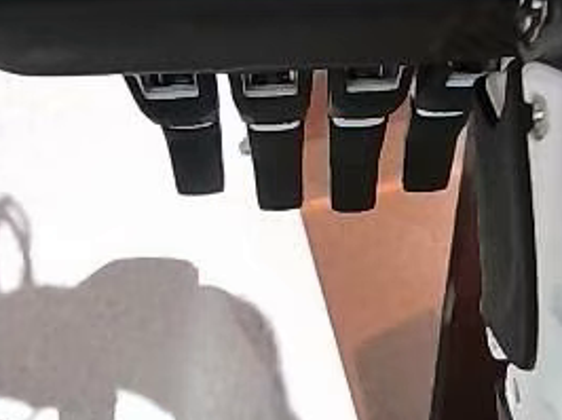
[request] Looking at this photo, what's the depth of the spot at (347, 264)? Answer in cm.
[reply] Approx. 58.5 centimeters
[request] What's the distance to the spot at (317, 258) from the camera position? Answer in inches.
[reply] Approx. 22.8 inches
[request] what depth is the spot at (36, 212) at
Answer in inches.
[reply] Approx. 20.8 inches
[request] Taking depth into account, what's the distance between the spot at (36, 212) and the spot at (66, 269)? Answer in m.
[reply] Approx. 0.050 meters
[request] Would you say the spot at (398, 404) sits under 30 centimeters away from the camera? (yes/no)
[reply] No
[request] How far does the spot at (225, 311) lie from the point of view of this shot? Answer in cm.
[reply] Approx. 54.0 centimeters
